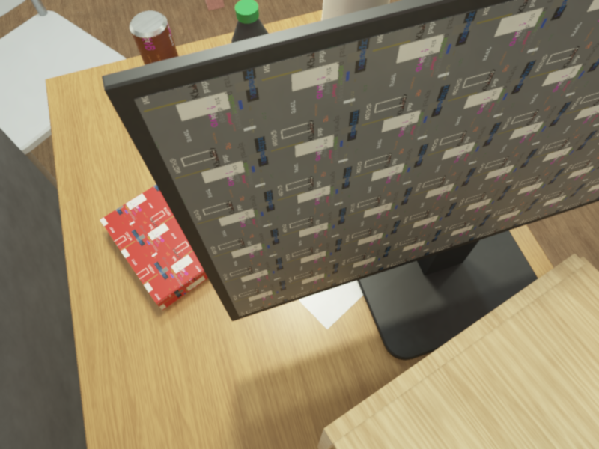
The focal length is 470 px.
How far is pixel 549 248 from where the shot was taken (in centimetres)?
161.5

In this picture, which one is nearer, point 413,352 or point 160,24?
point 413,352

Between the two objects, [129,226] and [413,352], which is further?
[129,226]

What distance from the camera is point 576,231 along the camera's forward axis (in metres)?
1.642

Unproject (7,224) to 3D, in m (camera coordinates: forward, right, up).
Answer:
(0.779, -0.485, 0.001)

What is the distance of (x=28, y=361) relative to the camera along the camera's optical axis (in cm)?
70.9

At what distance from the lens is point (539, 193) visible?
1.470 ft

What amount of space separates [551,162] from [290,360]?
35.8 centimetres

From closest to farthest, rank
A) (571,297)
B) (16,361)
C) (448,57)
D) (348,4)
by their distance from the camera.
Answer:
(448,57) < (571,297) < (348,4) < (16,361)

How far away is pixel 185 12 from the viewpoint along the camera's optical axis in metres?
2.205

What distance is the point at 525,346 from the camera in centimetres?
27.7

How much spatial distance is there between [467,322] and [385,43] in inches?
17.75

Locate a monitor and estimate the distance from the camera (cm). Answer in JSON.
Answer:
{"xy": [376, 155], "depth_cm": 29.2}

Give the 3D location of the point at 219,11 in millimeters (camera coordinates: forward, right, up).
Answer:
(2202, -375, 1001)

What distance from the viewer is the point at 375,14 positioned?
0.653 ft

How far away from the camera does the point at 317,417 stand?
54.1 centimetres

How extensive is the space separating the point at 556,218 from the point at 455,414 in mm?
1637

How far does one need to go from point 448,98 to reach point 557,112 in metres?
0.108
